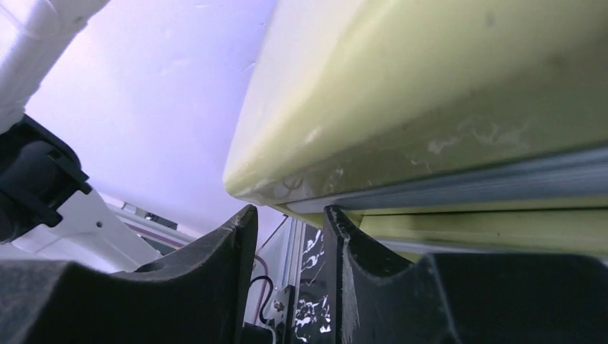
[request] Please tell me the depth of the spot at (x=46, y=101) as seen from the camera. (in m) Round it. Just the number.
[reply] 0.55
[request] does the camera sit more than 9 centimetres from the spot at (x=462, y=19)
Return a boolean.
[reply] False
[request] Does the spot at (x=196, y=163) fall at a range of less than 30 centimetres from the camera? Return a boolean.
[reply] False
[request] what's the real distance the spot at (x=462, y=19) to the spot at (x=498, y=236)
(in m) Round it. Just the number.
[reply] 0.07
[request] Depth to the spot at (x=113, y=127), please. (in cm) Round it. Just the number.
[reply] 57
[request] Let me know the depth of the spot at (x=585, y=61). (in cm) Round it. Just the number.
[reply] 5
